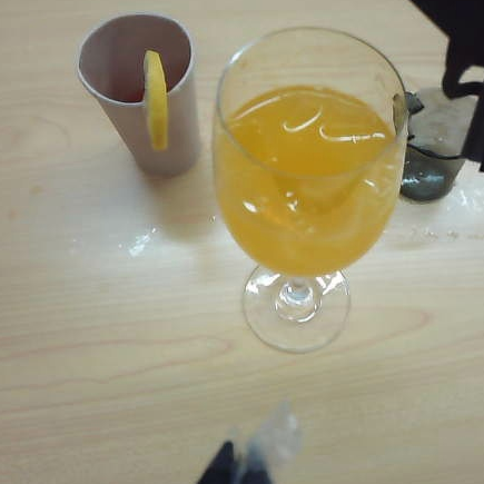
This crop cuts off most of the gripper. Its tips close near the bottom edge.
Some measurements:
Operator: How far are the tips of the gripper jaws from the beige cylindrical cup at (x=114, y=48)? Use a full sentence.
Robot: From the fingertips, the distance to the beige cylindrical cup comes to 319 millimeters.
Operator: How far are the tips of the gripper jaws from the lemon slice? Use a full sentence.
Robot: From the fingertips, the distance to the lemon slice comes to 230 millimeters.
